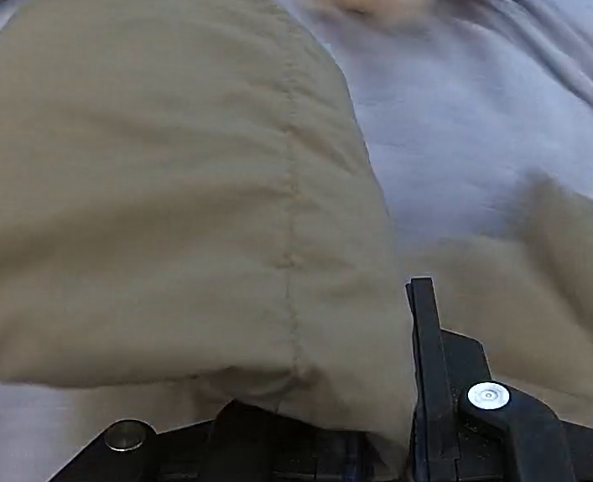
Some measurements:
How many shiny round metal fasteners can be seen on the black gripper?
There are two shiny round fasteners on the gripper.
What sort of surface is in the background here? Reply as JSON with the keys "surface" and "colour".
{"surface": "wrinkled fabric", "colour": "pale bluish-grey"}
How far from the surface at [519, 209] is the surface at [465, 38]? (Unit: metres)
0.247 meters
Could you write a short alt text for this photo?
A black gripper at a piece of tan fabric with a stitched seam, with pale, wrinkled cloth behind it.
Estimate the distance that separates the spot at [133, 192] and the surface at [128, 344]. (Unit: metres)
0.022 meters
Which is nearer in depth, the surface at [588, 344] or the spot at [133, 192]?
The spot at [133, 192]
